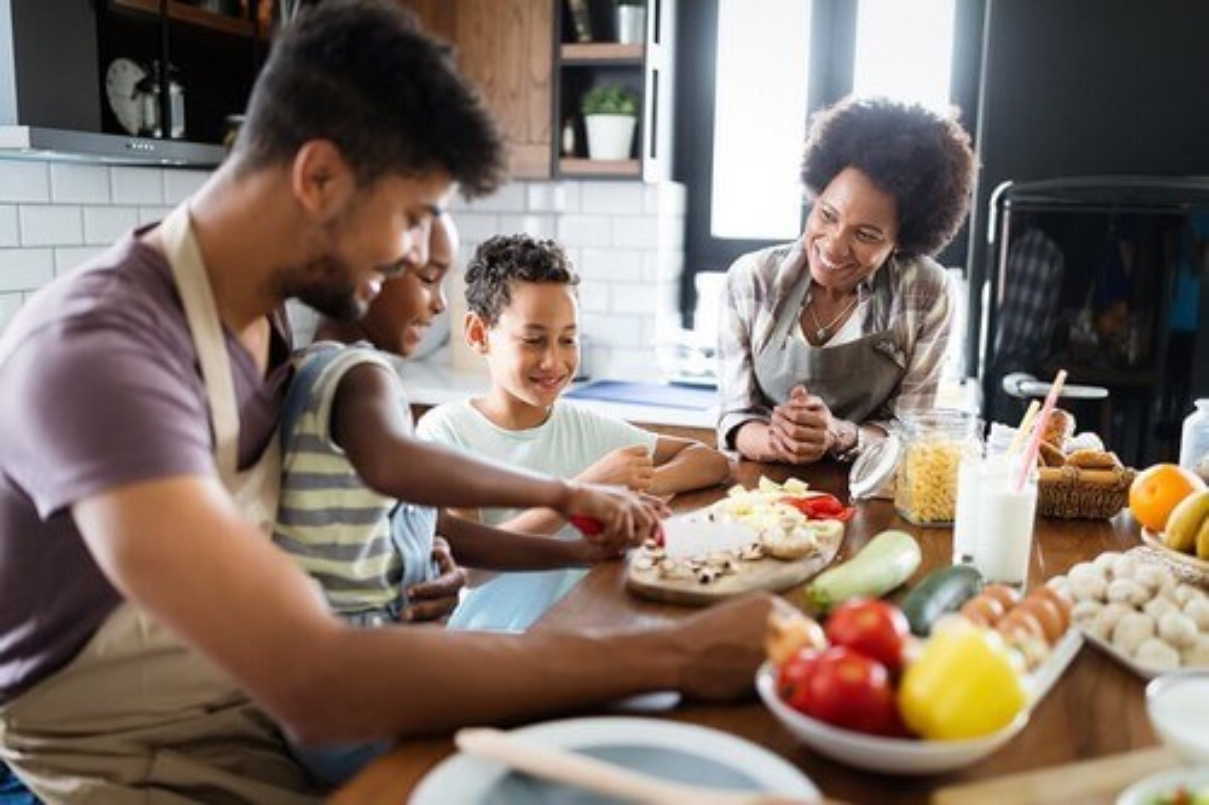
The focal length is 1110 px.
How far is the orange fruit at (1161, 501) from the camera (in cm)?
148.7
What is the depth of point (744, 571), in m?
1.288
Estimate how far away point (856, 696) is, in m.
0.871
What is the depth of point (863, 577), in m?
1.263
